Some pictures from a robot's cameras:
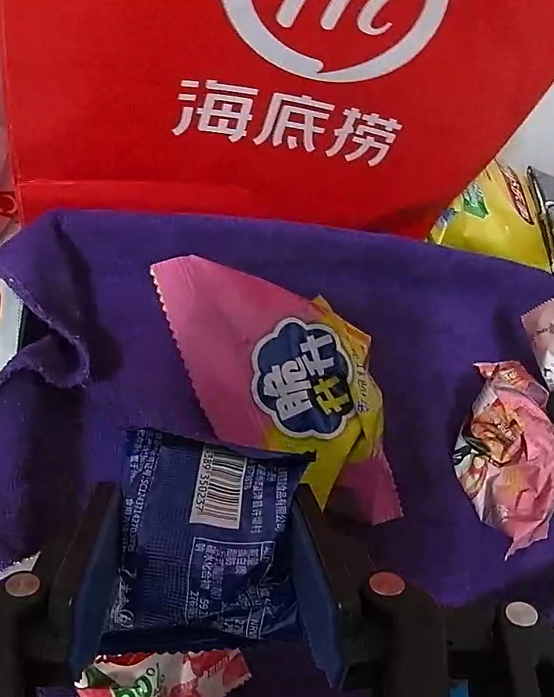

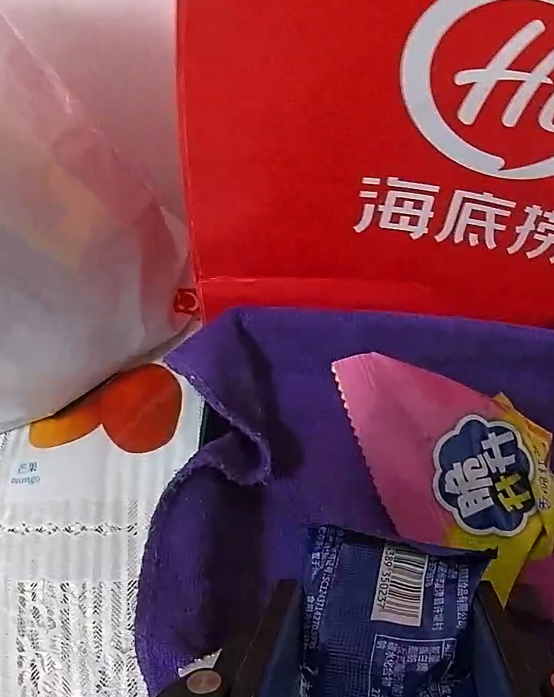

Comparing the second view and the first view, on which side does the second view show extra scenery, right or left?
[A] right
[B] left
B
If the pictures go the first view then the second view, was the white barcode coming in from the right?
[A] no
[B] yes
A
